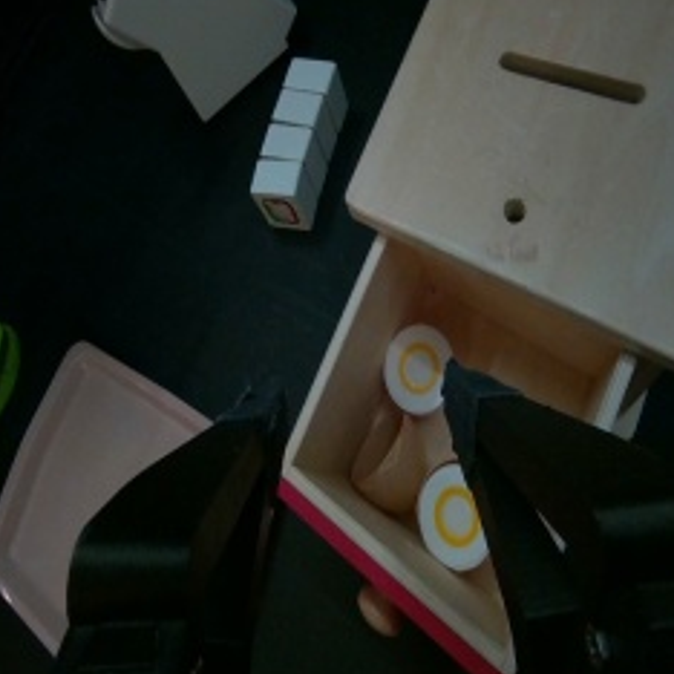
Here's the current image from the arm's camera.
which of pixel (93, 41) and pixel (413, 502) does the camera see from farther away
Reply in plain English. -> Of pixel (93, 41) and pixel (413, 502), the camera is farther from pixel (93, 41).
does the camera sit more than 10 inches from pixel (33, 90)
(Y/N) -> Y.
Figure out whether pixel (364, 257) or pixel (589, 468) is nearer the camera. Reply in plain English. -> Of pixel (589, 468) and pixel (364, 257), the camera is closer to pixel (589, 468).
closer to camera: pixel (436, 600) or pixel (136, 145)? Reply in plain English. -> Pixel (436, 600) and pixel (136, 145) differ in depth, and the closer of them is pixel (436, 600).
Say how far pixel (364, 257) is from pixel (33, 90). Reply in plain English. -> Straight-line distance, pixel (364, 257) to pixel (33, 90): 17.1 inches.
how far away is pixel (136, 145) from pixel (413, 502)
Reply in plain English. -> Straight-line distance, pixel (413, 502) to pixel (136, 145): 13.8 inches.
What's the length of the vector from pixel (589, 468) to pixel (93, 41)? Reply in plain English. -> A string stretched from pixel (589, 468) to pixel (93, 41) would measure 22.5 inches.
